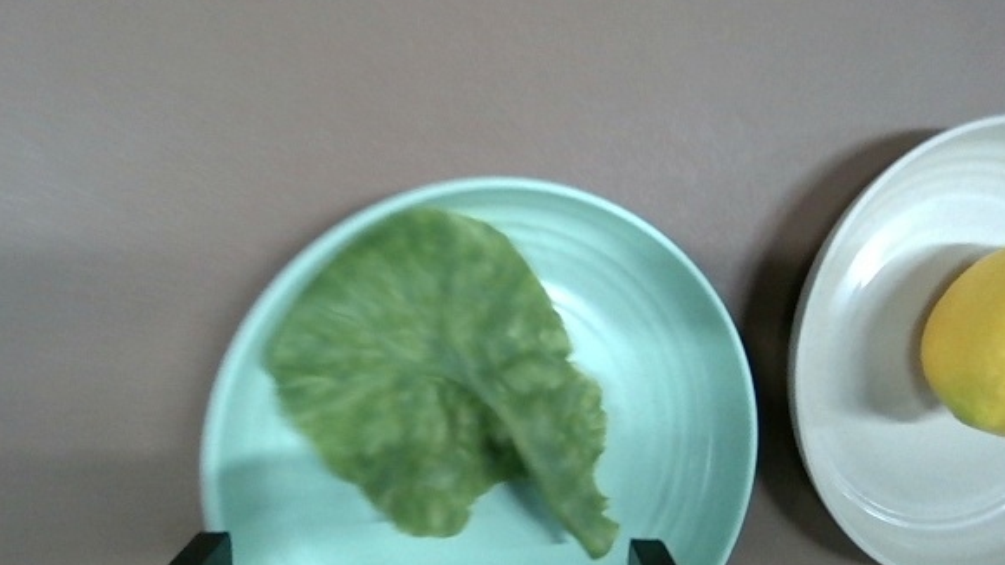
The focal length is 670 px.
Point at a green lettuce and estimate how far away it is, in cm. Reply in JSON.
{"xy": [420, 364], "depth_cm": 24.3}
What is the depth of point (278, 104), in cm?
23.8
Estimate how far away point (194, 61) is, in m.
0.231
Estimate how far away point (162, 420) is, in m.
0.242
